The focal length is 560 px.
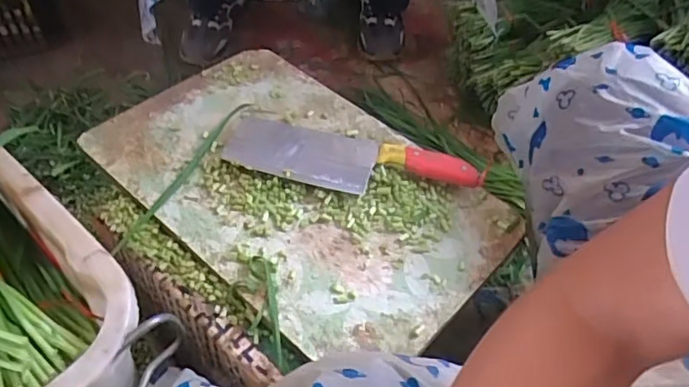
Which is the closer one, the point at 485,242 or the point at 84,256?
the point at 84,256

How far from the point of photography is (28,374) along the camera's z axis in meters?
0.443

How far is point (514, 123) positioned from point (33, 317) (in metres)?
0.610

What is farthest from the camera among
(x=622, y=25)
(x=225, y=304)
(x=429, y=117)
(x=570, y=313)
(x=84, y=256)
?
(x=429, y=117)

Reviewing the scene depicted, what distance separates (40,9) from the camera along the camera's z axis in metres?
1.346

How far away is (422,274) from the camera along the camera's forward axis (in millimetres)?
585

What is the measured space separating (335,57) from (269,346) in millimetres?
895

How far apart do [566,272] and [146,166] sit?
0.495 meters

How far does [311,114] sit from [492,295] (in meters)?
0.344

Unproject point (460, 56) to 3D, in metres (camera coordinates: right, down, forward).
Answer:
(0.261, -0.307, 1.260)

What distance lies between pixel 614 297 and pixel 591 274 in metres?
0.019

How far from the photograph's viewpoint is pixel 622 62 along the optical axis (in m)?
0.597

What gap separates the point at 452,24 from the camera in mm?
1254

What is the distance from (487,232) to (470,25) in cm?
73.4

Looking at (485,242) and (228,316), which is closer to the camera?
(228,316)

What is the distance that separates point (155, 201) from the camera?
0.623m

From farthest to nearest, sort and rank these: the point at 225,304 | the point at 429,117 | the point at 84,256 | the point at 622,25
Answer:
the point at 429,117 → the point at 622,25 → the point at 225,304 → the point at 84,256

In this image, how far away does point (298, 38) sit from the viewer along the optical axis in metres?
1.355

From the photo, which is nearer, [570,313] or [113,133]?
[570,313]

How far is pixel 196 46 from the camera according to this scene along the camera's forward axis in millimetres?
1228

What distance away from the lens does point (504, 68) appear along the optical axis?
114.8 cm

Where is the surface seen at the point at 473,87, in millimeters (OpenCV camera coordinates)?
(288, -235, 1249)

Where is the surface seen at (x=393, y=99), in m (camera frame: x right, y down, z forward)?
(0.103, -0.200, 1.193)
